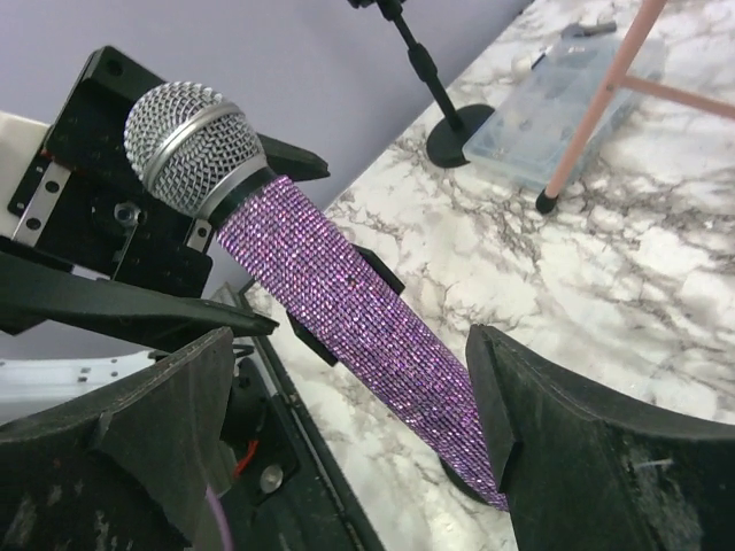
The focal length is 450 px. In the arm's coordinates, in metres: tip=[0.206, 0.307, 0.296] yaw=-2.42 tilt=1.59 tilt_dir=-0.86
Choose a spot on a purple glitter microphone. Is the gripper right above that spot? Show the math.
Purple glitter microphone: at (192, 146)
Going straight down, the gripper lands at: (435, 410)
Offset right in the image ≈ -0.034 m
Offset up in the image ≈ 0.062 m
Image right, in the arm's axes = (cos(yaw), sin(yaw)) = (cos(-2.42), sin(-2.42)) = (-0.751, -0.661)
Image up, in the arm's axes = (-sin(yaw), cos(yaw)) = (0.661, -0.751)
Move = offset right × image right + offset up × image up = -0.034 × (-0.751, -0.661) + 0.062 × (0.661, -0.751) = (0.067, -0.024) m
Goal = tip + move = (0.206, 0.307) + (0.067, -0.024) = (0.273, 0.283) m
Length of the move = √(0.067² + (-0.024)²) = 0.071 m
Lined up (within 0.02 m)? 0.071 ≥ 0.02, so no
